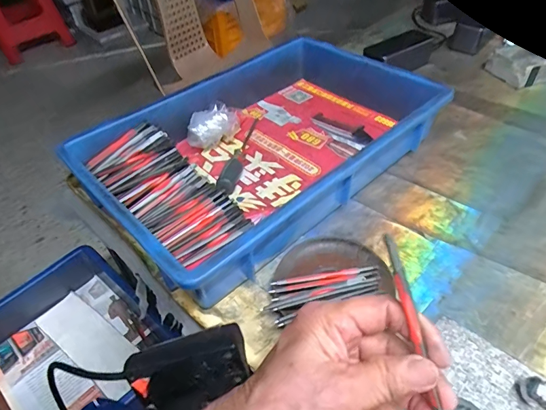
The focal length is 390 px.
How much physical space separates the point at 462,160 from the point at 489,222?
4.42 inches

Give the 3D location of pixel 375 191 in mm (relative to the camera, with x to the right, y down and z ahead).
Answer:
(129, -18, 489)

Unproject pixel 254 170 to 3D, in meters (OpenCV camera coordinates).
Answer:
(-0.025, -0.046, 0.518)

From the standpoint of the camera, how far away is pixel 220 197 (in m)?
0.465

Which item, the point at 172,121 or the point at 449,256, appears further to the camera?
the point at 172,121

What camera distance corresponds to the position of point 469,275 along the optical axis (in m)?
0.394

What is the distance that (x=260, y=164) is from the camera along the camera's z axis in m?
0.529

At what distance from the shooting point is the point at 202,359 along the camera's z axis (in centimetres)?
22.0

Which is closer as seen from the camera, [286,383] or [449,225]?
[286,383]

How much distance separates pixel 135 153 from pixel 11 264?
893 millimetres

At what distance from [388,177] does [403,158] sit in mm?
49

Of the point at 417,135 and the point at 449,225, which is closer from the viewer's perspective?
the point at 449,225

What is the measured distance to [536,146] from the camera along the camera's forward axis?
534 millimetres

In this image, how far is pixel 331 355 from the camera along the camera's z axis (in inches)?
8.01

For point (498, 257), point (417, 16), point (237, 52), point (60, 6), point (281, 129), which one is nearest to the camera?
point (498, 257)

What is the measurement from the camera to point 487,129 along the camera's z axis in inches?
22.27

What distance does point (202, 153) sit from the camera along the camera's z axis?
1.810 ft

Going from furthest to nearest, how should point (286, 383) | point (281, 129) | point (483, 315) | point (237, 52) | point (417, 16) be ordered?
point (237, 52)
point (417, 16)
point (281, 129)
point (483, 315)
point (286, 383)

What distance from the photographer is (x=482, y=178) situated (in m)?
0.491

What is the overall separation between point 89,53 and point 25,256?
98.9 cm

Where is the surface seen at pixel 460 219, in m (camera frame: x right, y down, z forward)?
(0.214, 0.017, 0.441)

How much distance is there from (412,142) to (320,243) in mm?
197

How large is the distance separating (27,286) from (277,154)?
0.446 meters
